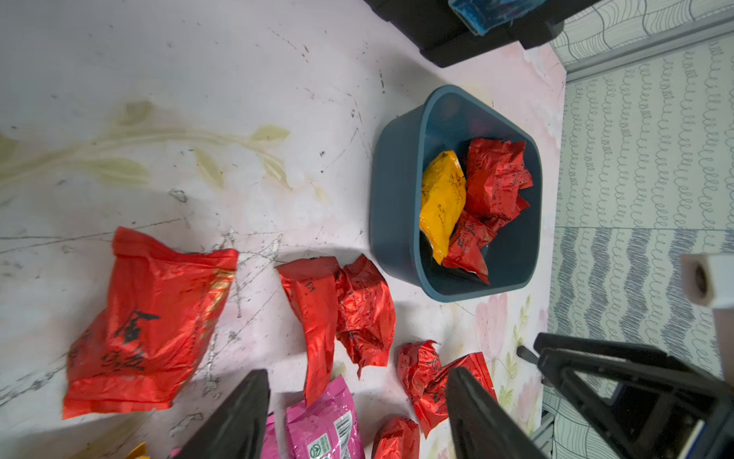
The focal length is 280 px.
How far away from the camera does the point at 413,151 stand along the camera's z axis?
0.661 feet

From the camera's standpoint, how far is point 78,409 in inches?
5.20

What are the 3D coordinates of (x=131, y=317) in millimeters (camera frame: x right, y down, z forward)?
(-104, 36, 119)

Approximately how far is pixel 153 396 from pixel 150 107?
14.6 centimetres

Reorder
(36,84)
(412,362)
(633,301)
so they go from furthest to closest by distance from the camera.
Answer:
(633,301) → (412,362) → (36,84)

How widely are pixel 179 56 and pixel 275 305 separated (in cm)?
15.8

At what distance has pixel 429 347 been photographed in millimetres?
274

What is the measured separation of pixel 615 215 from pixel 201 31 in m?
0.75

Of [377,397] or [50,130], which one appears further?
[377,397]

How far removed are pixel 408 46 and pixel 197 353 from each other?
30.5 cm

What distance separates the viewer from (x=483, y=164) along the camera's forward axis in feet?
1.01

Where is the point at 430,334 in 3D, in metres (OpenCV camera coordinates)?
(0.073, 0.114, 0.326)

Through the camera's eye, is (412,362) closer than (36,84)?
No

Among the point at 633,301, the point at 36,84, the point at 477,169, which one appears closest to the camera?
the point at 36,84

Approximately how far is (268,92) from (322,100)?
0.145 feet

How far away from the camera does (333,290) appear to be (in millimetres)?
196

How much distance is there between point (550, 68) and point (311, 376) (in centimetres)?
67.0

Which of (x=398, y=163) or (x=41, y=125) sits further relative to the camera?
(x=398, y=163)

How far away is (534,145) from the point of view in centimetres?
33.4

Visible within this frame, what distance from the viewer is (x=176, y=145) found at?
0.16 metres

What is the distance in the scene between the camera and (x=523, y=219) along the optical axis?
0.36 m

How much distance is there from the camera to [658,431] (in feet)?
0.54

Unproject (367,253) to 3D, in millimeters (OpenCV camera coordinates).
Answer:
(0, 21, 257)
